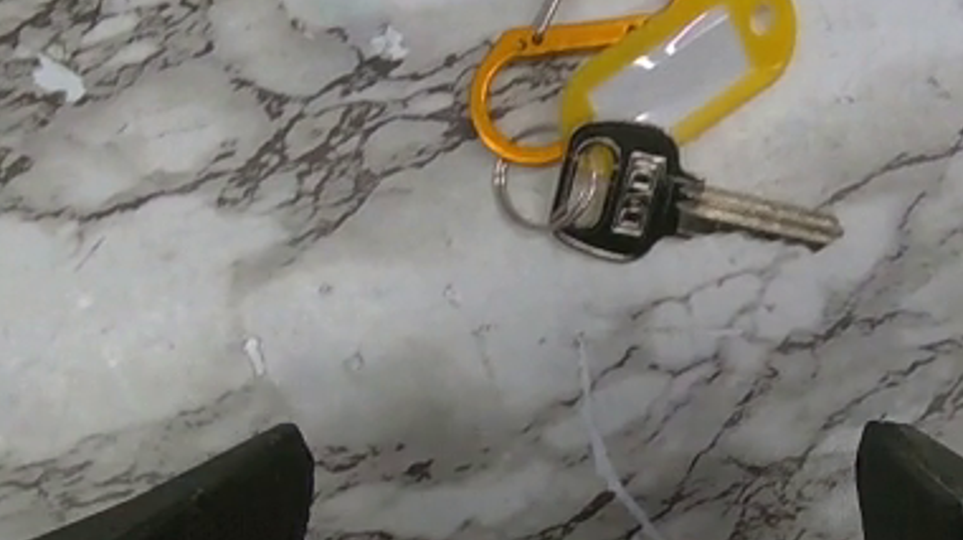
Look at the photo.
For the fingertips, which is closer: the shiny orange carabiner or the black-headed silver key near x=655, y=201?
black-headed silver key

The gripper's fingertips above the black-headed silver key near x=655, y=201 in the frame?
no

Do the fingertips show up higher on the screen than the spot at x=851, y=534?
yes

